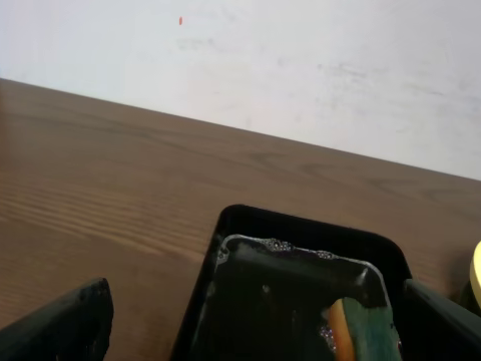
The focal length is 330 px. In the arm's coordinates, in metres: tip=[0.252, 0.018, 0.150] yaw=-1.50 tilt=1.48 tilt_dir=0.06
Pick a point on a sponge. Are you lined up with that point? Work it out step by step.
Sponge: pixel (362, 326)
Spot straight below the gripper: below the picture
Error right in the picture ≈ 0.112 m
Error up in the picture ≈ 0.094 m
Picture right, in the arm's axes = (cos(yaw), sin(yaw)) = (cos(-1.50), sin(-1.50)) = (0.071, -0.997)
Picture up, in the arm's axes = (-sin(yaw), cos(yaw)) = (0.997, 0.071)
Move = error right * picture right + error up * picture up = 0.112 * (0.071, -0.997) + 0.094 * (0.997, 0.071) = (0.102, -0.105) m
New position = tip + move = (0.252, 0.018) + (0.102, -0.105) = (0.354, -0.087) m
Length of the move = sqrt(0.102^2 + (-0.105)^2) = 0.146 m
Lined up (within 0.02 m)? 0.146 >= 0.02, so no
